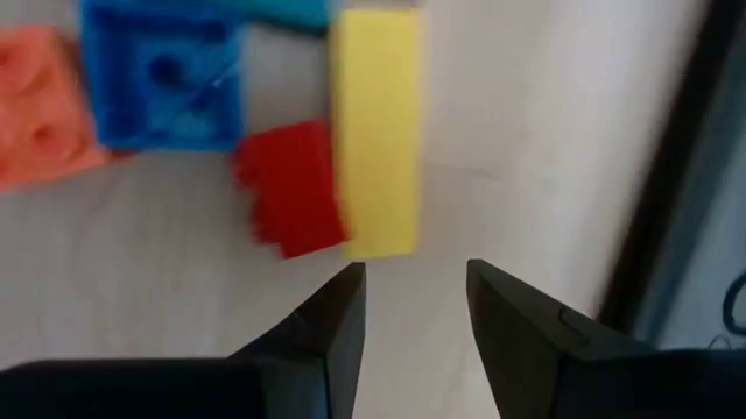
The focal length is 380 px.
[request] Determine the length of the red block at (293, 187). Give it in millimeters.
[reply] 32 mm, roughly.
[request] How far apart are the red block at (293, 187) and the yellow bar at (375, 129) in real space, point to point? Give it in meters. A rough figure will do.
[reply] Around 0.03 m, point to point.
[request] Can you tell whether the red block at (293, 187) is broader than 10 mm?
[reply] Yes.
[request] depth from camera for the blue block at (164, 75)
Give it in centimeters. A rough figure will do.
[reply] About 9 cm from the camera.
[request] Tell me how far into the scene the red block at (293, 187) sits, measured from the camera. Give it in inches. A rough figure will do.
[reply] About 4 in.
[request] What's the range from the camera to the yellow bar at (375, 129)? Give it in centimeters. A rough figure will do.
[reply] About 11 cm.
